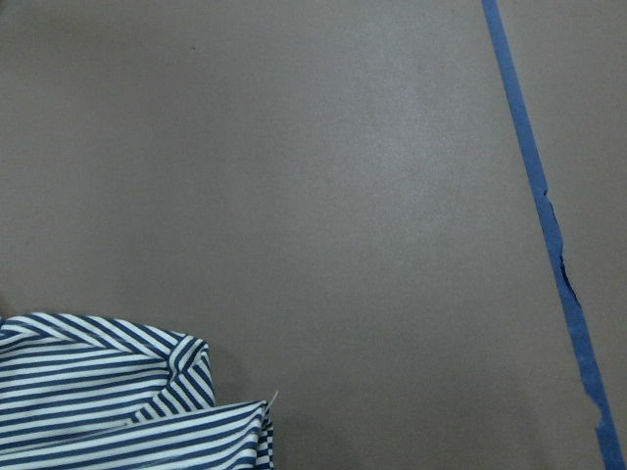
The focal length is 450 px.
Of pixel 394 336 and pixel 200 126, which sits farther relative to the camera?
pixel 200 126

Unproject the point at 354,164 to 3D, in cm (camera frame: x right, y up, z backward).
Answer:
(2.6, 4.5, -29.4)

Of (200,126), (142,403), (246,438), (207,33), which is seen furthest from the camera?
(207,33)

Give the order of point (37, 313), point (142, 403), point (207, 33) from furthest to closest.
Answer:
point (207, 33) → point (37, 313) → point (142, 403)

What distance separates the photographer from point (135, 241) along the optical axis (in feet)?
0.951

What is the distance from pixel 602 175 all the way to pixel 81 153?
34.0 centimetres

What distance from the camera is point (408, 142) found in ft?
0.970

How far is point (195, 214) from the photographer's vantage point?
0.292 m

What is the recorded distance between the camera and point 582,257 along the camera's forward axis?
262mm

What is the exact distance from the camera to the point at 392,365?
0.829 ft

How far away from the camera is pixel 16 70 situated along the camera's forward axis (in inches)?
13.51

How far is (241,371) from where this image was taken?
25.9 centimetres

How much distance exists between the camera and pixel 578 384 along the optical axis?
0.241 meters

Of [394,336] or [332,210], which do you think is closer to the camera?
[394,336]

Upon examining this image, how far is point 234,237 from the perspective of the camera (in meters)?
0.285

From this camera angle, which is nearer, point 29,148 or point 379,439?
point 379,439

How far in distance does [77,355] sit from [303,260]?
5.60 inches

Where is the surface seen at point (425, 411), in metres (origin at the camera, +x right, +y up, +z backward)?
(0.060, -0.096, -0.244)

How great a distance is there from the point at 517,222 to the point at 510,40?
135 millimetres

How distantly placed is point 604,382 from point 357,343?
5.22 inches

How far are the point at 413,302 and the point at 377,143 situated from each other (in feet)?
0.349

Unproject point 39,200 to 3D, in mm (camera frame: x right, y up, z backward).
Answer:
(-186, 22, -305)

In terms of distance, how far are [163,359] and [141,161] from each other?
0.136 meters
